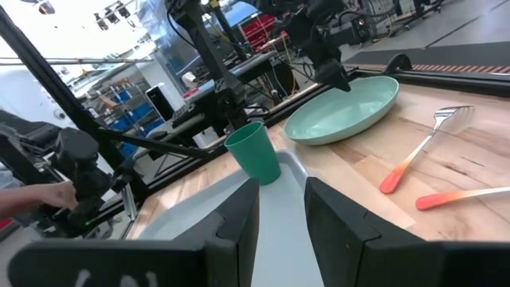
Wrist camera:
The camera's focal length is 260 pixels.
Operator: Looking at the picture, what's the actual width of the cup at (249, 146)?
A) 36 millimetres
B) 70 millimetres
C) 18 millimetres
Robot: B) 70 millimetres
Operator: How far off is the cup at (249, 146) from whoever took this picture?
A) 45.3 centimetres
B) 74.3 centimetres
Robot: A) 45.3 centimetres
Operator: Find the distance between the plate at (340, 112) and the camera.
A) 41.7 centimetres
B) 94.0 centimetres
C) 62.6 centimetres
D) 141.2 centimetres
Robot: C) 62.6 centimetres
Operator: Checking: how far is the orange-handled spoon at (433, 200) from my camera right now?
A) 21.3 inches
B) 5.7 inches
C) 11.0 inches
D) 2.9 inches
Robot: C) 11.0 inches
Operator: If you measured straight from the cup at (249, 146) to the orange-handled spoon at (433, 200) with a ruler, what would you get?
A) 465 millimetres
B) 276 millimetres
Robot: B) 276 millimetres
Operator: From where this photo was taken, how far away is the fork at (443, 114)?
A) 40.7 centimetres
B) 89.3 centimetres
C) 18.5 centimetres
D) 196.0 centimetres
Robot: A) 40.7 centimetres
